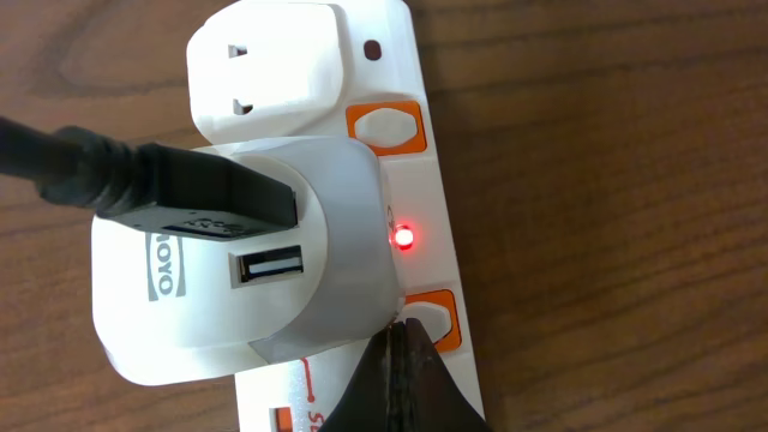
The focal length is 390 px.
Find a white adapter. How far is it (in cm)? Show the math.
Position in the image: (214, 307)
Edges: (93, 279), (388, 236)
Size in pixels = √((388 - 93)² + (279 - 236)²) = 298 px
Actual size ≈ 6.1 cm
Distance from the camera = focal length · actual size / size in pixels = 390 · 6.1 / 298 = 8.0 cm
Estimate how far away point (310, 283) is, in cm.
7.2
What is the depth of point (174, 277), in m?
0.076
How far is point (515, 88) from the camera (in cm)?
12.7
